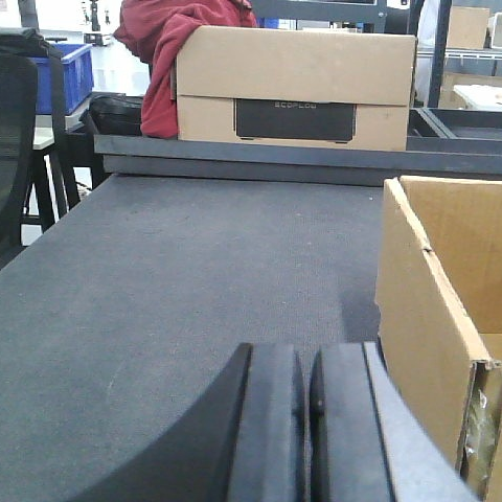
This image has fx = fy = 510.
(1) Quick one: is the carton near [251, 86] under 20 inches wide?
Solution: yes
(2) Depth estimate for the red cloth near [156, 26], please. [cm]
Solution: It's about 97 centimeters away.
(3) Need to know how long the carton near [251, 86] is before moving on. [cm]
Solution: I make the carton near [251, 86] about 45 centimeters.
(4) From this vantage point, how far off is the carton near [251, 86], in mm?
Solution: Estimated at 974 millimeters.
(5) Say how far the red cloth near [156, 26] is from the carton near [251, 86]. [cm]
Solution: About 21 centimeters apart.
